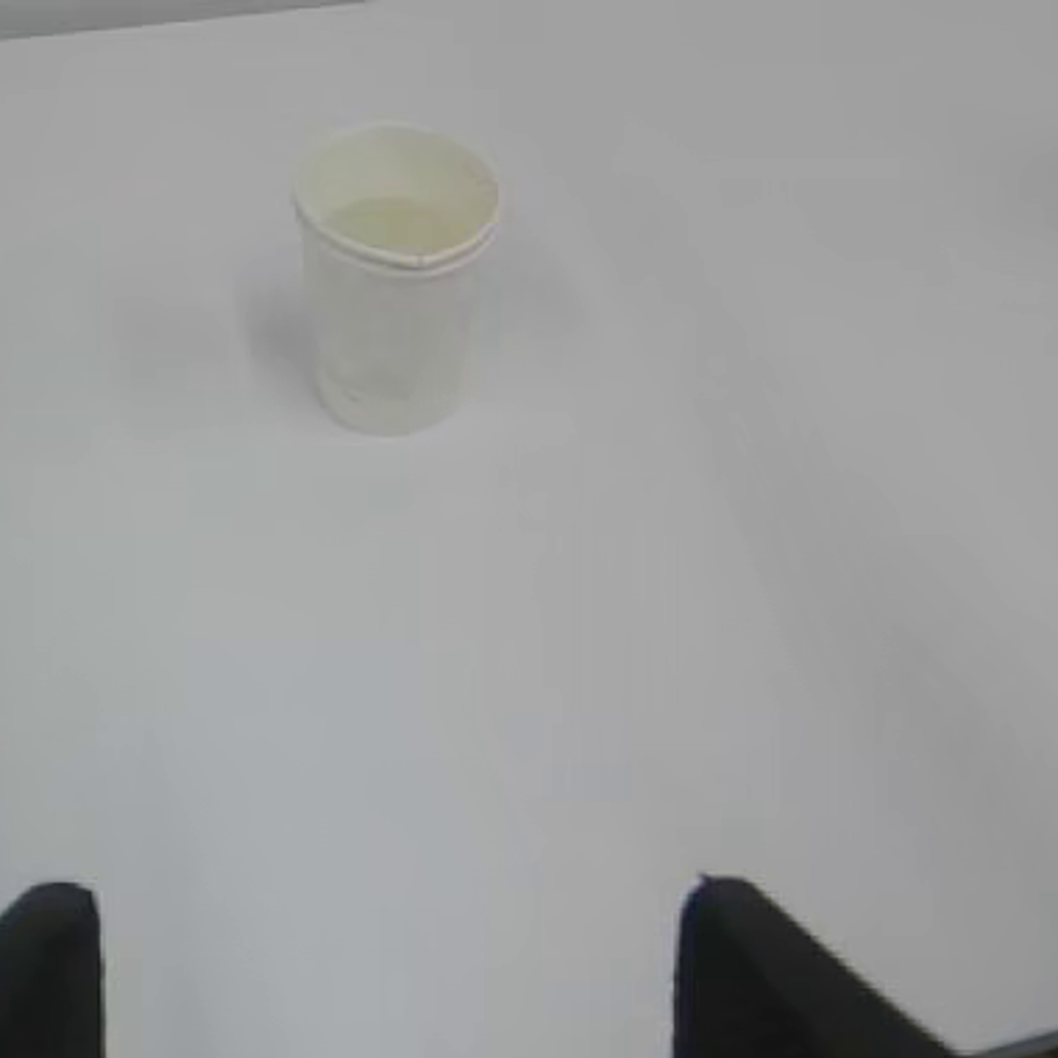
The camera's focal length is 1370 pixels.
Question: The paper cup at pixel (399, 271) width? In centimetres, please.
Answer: Best guess: 5.7 cm.

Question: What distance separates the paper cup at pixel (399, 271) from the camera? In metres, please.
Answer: Maybe 0.437 m.

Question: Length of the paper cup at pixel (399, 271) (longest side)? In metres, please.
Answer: I make the paper cup at pixel (399, 271) about 0.105 m.

